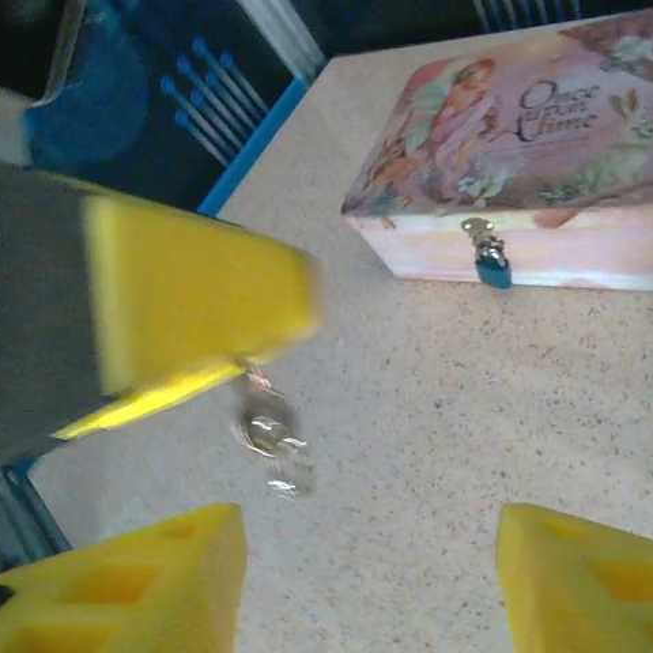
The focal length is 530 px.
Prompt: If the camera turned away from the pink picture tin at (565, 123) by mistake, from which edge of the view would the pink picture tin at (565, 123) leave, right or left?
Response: Right

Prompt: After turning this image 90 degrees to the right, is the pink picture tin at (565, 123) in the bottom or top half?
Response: Bottom

